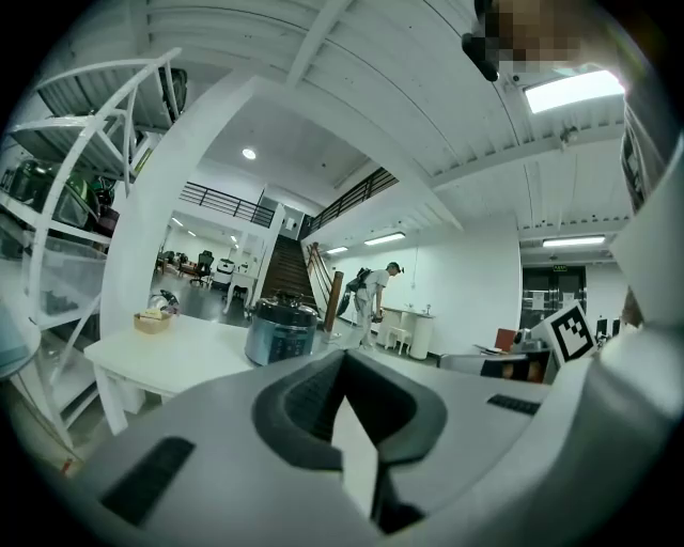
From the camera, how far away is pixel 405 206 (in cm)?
254.3

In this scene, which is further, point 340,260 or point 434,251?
point 340,260

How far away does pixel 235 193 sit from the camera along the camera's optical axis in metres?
5.530

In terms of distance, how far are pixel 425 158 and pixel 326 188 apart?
6.142m

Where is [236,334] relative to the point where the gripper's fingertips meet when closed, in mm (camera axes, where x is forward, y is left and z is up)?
(588, 543, -267)

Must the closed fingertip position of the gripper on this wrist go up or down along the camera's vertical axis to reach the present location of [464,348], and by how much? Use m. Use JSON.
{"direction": "down", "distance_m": 1.169}

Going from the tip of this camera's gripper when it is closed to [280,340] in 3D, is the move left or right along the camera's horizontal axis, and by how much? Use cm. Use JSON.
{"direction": "left", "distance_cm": 20.2}

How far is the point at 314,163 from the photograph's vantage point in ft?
18.691

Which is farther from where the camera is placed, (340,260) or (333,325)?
(340,260)

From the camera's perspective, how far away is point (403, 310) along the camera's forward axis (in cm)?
299.8

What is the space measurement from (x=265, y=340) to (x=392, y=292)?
350.3 centimetres

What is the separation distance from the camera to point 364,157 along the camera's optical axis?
5.029m

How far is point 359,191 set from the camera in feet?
12.743

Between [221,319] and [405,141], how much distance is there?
11.417 feet

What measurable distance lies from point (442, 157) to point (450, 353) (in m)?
2.889

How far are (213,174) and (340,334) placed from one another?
771.8 centimetres

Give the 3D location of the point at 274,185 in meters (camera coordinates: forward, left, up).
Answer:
(6.276, 3.012, 3.820)

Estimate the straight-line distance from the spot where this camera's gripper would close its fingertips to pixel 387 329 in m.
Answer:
3.122

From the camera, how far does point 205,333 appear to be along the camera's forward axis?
0.581m

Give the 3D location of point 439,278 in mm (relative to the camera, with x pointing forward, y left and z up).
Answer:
(2778, -1840, -123)

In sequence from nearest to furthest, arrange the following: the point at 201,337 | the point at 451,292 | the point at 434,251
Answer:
the point at 201,337 → the point at 451,292 → the point at 434,251

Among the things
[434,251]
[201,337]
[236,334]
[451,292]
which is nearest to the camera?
[201,337]

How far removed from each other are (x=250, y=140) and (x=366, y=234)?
5.633 m

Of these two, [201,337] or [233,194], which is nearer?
[201,337]

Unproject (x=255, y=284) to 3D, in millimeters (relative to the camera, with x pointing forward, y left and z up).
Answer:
(2715, 1575, -235)

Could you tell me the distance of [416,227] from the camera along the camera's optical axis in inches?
133.63

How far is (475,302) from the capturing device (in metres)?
2.126
